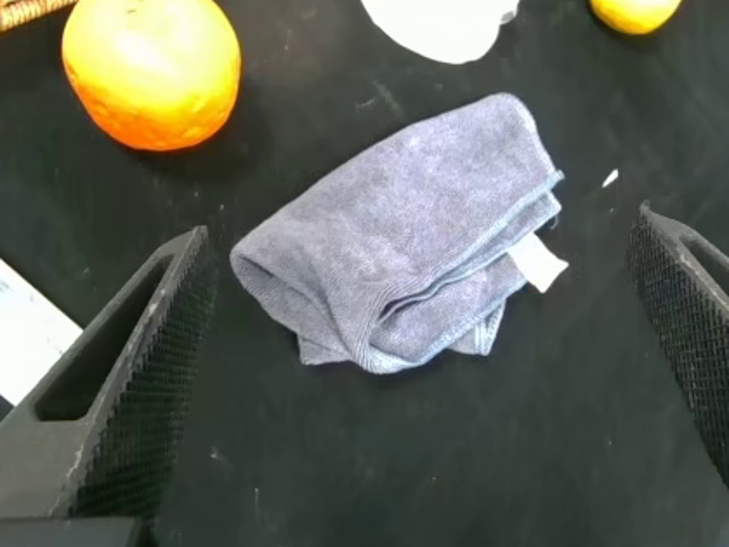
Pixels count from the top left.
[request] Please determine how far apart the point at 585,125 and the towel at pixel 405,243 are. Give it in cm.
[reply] 18.8 centimetres.
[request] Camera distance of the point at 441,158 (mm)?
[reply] 303 millimetres.
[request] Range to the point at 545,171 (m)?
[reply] 0.326 metres.
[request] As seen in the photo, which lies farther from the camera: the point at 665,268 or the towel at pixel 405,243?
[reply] The towel at pixel 405,243.
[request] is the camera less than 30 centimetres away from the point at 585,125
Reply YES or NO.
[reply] NO.
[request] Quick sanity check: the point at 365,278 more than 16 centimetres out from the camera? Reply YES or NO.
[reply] YES.
